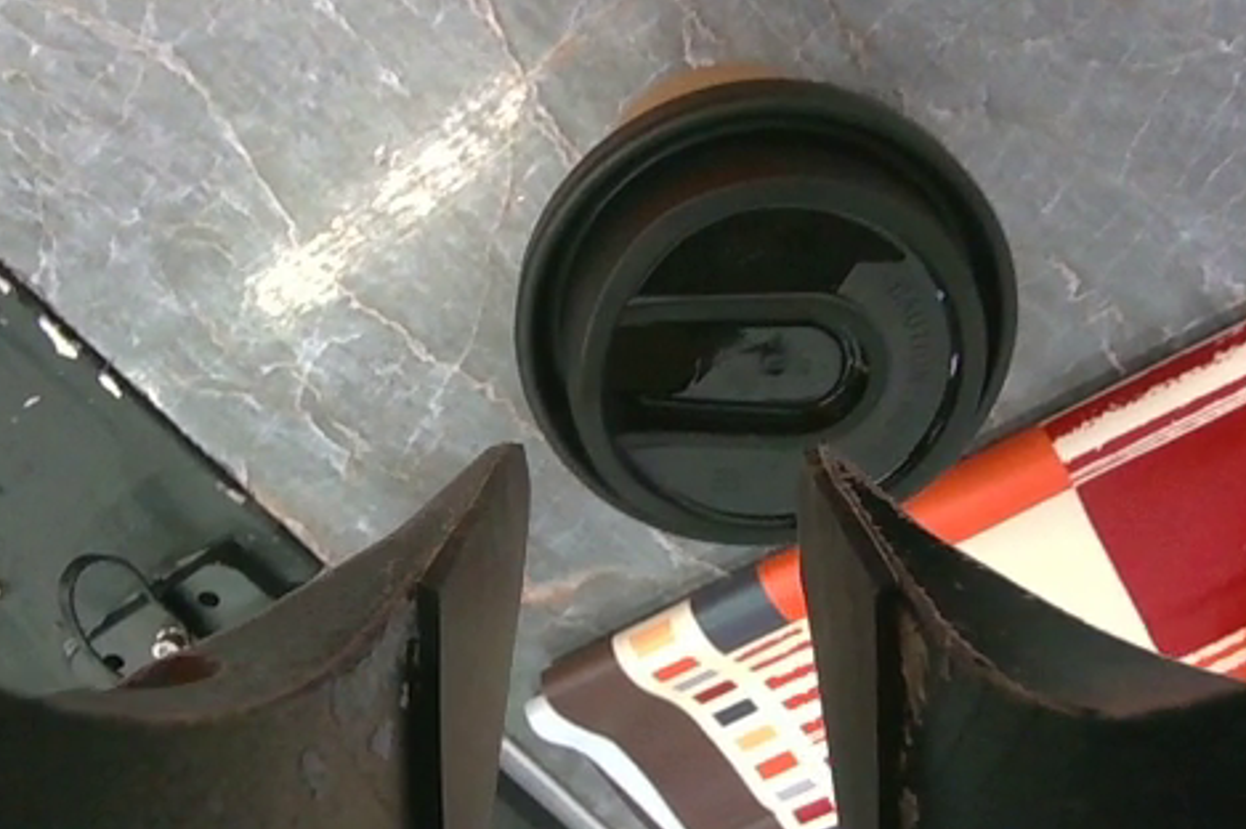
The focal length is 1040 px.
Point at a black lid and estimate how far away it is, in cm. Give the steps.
Pixel: (766, 275)
Endpoints: (526, 394), (994, 220)
Span in the image = sqrt((994 - 526)**2 + (394 - 220)**2) = 499 px
True span ~ 8.5 cm
Depth = focal length * true span / span in the image = 1040 * 8.5 / 499 = 17.7 cm
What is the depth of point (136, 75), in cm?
24.8
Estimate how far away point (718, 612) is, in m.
0.312
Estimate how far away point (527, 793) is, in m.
0.357
